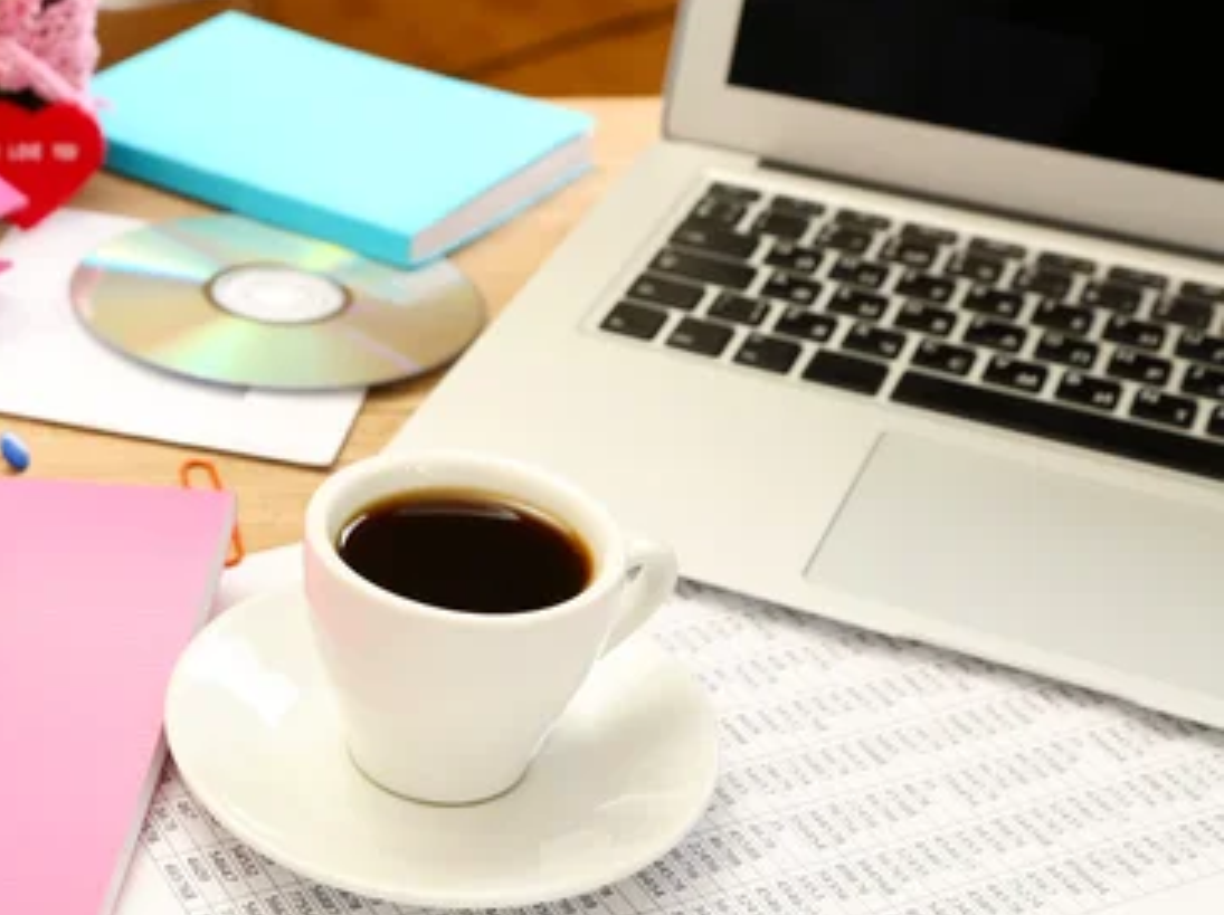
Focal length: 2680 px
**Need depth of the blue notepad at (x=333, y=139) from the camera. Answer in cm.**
About 92.3 cm

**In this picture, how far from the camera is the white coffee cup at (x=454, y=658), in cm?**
About 58.4 cm

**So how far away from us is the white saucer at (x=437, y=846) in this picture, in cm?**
About 60.8 cm

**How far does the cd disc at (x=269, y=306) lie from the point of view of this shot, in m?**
About 0.839 m

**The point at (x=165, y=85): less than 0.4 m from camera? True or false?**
False

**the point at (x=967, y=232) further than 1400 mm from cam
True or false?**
False

